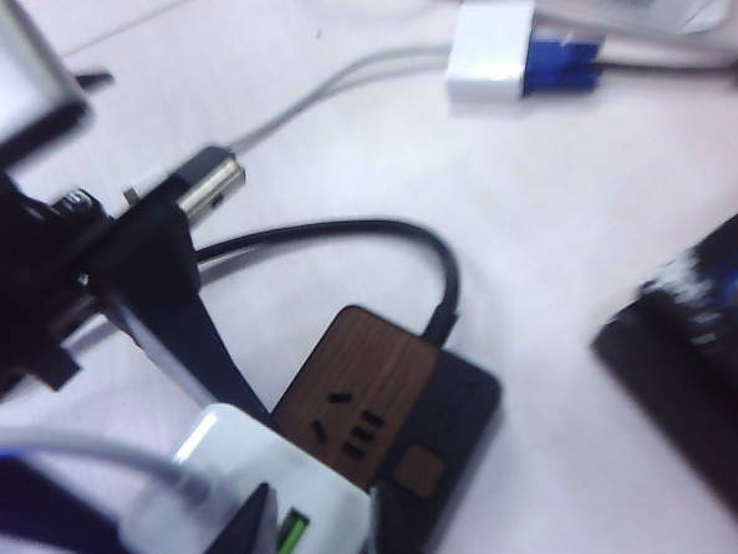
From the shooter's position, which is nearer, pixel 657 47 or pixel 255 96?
pixel 657 47

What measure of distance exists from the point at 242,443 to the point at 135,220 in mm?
73

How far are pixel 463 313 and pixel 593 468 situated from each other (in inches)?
3.14

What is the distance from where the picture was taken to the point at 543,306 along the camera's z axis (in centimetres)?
24.6

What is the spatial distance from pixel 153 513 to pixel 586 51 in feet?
0.930

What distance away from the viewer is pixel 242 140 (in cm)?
32.5

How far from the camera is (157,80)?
364 mm

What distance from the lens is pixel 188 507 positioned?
0.141m

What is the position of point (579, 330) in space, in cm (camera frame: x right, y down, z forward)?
(8.9, 2.3, 23.8)

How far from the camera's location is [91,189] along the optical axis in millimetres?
331

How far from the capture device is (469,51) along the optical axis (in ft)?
0.996

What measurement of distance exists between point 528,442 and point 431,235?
102 mm

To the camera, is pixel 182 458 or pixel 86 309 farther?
pixel 86 309

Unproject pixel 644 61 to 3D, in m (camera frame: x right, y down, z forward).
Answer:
(0.144, -0.113, 0.296)

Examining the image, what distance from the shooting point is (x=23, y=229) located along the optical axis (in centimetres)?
14.8

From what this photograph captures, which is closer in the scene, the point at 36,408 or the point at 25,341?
the point at 25,341

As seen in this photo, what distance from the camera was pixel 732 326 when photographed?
180mm
